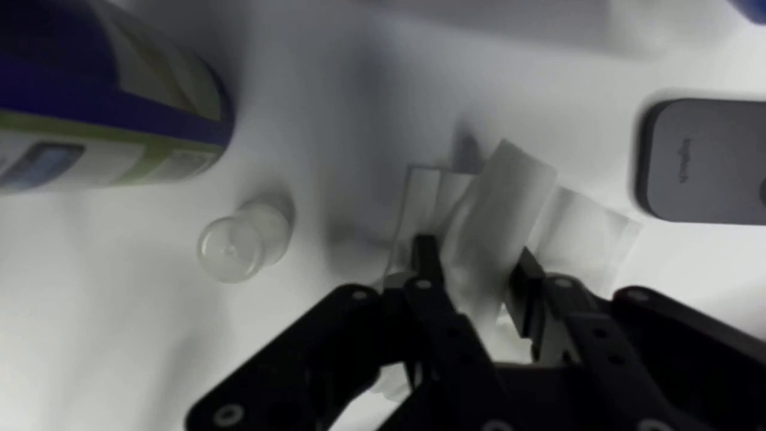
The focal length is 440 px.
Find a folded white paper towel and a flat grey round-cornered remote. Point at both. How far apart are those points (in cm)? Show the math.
Folded white paper towel: at (508, 191), depth ≈ 15.5 cm
Flat grey round-cornered remote: at (712, 161), depth ≈ 16.4 cm
Gap in the image plane ≈ 8.0 cm
Depth gap = 16.4 - 15.5 = 0.9 cm
Total distance = √(gap in the image plane² + depth gap²) = √(8.0² + 0.9²) = 8.1 cm
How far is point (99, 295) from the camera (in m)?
0.175
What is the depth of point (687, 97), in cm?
16.8
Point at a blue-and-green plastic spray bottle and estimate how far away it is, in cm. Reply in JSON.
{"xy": [150, 114], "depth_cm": 10.8}
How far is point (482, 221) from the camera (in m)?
0.159
